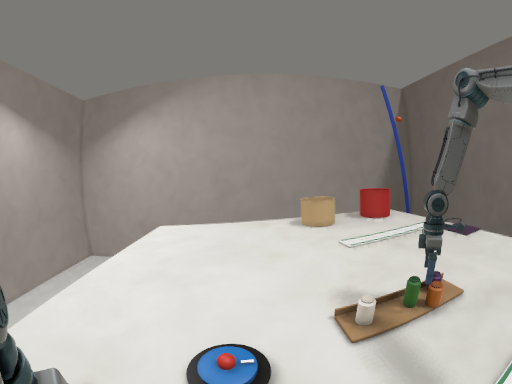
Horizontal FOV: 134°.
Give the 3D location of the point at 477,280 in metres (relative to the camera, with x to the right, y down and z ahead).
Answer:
(0.881, 0.352, 0.497)

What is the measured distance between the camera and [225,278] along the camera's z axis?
35.84 inches

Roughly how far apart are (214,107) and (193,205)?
1548 millimetres

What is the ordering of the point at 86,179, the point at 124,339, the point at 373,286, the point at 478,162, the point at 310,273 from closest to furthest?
1. the point at 124,339
2. the point at 373,286
3. the point at 310,273
4. the point at 478,162
5. the point at 86,179

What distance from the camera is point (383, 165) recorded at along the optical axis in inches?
136.64

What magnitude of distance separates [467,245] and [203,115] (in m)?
3.453

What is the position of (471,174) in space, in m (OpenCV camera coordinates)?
(3.162, -0.257, 2.097)

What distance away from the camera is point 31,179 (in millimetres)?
1846

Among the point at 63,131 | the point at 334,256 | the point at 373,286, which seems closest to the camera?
the point at 373,286

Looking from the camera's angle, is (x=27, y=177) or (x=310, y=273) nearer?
(x=310, y=273)

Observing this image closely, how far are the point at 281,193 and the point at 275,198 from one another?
12.0cm

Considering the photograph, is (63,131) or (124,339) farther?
(63,131)

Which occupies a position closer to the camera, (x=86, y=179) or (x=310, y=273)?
(x=310, y=273)

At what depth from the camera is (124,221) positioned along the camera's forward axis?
3.171 m

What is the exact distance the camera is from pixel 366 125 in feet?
11.149

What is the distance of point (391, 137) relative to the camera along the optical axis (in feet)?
11.334

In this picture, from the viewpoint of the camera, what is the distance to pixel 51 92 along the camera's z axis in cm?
206.3

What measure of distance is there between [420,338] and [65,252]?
4.073 m

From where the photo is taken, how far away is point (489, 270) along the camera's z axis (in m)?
0.515

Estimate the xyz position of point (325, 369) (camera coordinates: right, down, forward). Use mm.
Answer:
(158, 402, 365)

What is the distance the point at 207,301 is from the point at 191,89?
326.9 cm

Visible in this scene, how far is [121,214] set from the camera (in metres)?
3.160

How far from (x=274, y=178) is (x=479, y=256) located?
112.21 inches
